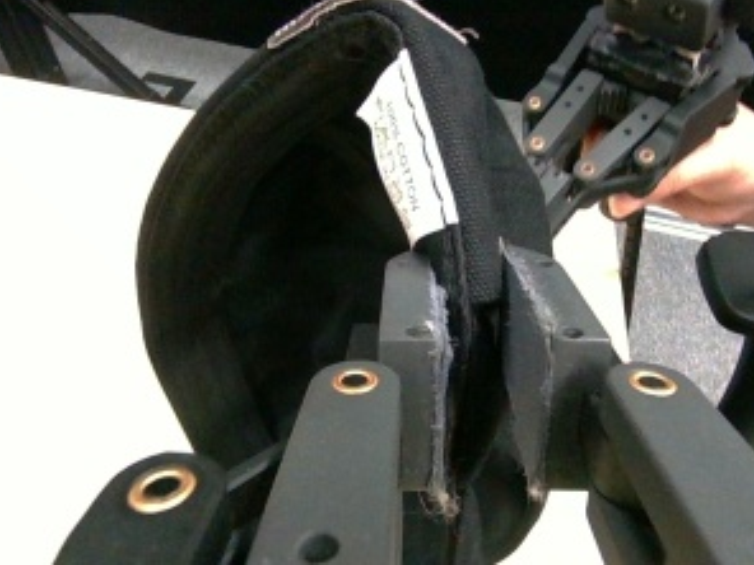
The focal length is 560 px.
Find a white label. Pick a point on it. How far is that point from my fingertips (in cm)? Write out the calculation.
Where the fingertips would meet: pixel (467, 296), depth: about 11.4 cm
White label: pixel (391, 110), depth: about 10.8 cm
Forward = object depth - fingertip depth = 10.8 - 11.4 = -0.6 cm
Right of the fingertips: about -1.5 cm
Down from the fingertips: about -3.7 cm
Total distance = sqrt(forward^2 + right^2 + down^2) = sqrt((-0.6)^2 + (-1.5)^2 + (-3.7)^2) = 4.0 cm
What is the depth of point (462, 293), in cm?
9.6
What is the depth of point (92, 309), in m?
0.323
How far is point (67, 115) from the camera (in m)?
0.429
